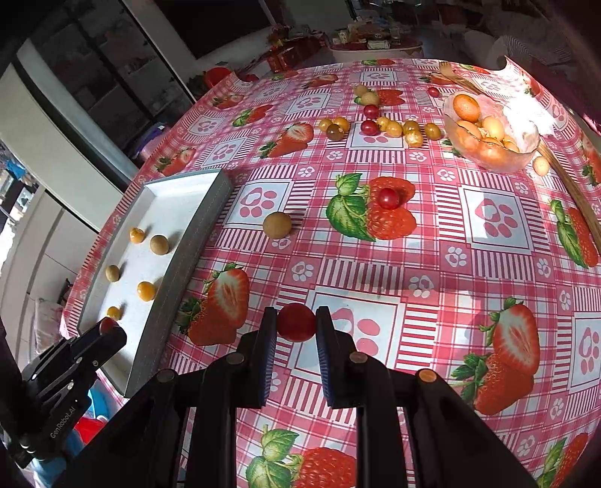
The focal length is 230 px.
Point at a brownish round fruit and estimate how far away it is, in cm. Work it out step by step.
Position in the image: (277, 224)
Edges: (262, 229), (292, 221)
Size in the image = √((292 − 262)² + (229 − 221)²) = 31 px
True size ≈ 2.8 cm
Distance from the camera = focal length × true size / size in the image = 230 × 2.8 / 31 = 20.8 cm
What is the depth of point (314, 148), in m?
0.275
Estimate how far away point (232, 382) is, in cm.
6.7
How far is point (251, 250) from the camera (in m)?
0.227
